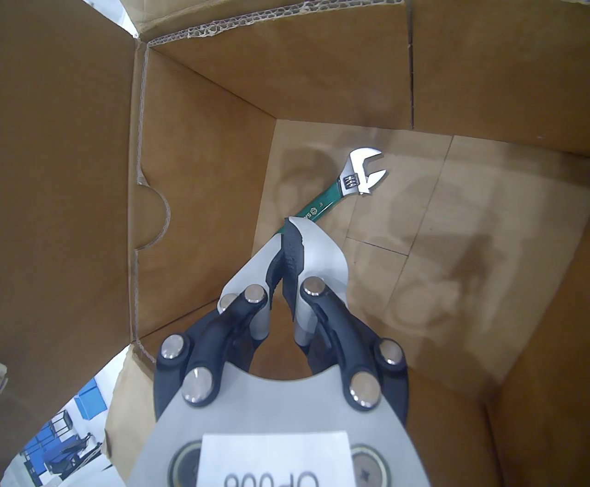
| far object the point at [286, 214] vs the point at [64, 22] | the point at [286, 214] |
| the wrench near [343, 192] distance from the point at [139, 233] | 18.1 centimeters |
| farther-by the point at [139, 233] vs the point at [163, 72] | 2.2 centimeters |
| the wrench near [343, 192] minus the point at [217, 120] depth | 3.3 centimeters |
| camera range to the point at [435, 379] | 20.7 centimeters |
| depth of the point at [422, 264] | 20.3 centimeters |
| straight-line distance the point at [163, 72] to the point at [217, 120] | 5.3 centimeters |
